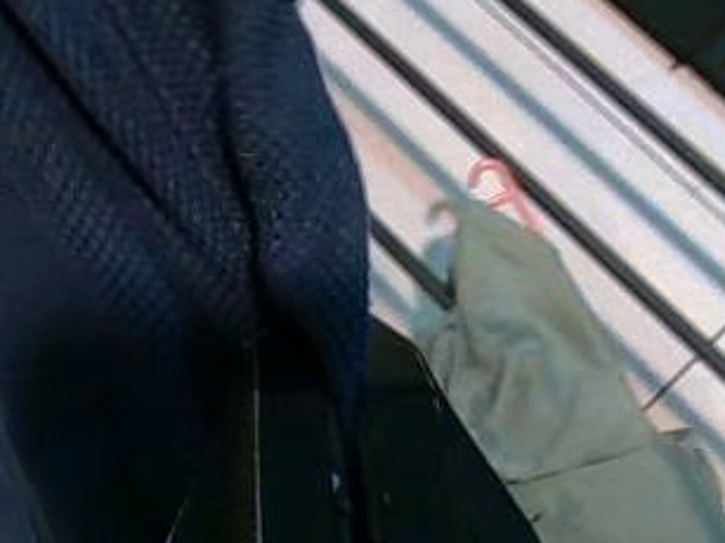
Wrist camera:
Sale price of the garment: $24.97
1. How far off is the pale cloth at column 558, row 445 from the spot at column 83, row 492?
594 mm
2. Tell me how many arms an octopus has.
An octopus has eight arms.
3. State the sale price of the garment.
The sale price of the garment is $24.97.
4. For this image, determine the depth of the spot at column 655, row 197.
821 mm
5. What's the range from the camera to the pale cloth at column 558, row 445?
674 mm
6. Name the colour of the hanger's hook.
Pinkish red
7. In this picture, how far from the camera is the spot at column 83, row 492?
110 mm
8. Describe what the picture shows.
A dark navy textured fabric fills the left side, while a greyish-green garment on a pinkish-red hanger sits on the right against a pale surface with dark bars.
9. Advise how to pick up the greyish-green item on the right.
Grip it gently by the hook at its top and lift it slowly so the fabric doesn't slip or snag.
